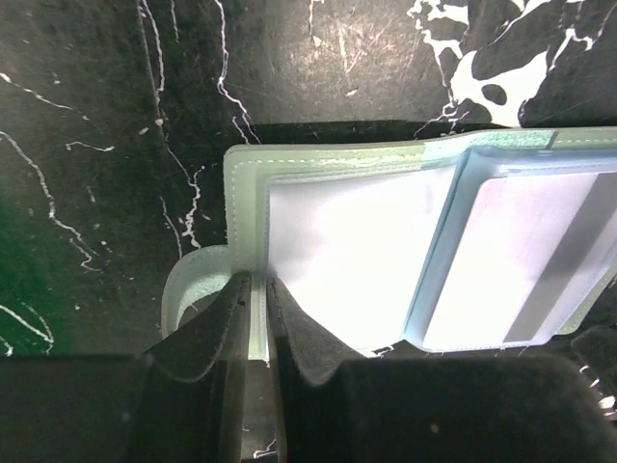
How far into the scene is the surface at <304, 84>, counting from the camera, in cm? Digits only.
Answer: 11.5
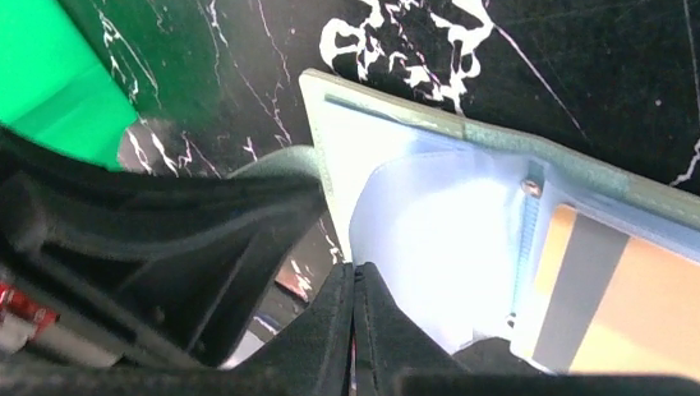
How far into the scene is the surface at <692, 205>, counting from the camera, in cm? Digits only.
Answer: 12.2
